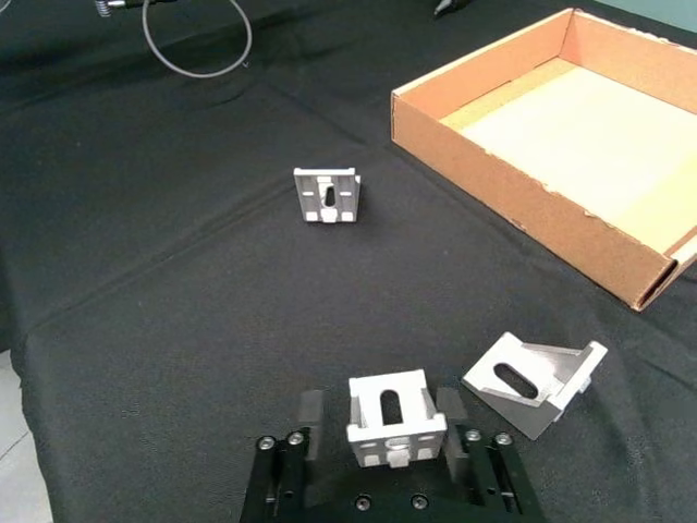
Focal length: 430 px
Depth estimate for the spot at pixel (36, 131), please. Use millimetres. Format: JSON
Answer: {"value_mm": 363}
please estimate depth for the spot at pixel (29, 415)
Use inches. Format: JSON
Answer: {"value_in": 8.3}
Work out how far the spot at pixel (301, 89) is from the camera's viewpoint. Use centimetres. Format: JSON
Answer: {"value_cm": 37.9}
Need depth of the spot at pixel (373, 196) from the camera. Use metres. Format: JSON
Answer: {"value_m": 0.290}
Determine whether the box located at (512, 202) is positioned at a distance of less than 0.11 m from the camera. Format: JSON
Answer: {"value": false}
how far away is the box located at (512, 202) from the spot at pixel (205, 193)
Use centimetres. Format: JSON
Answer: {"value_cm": 20.5}
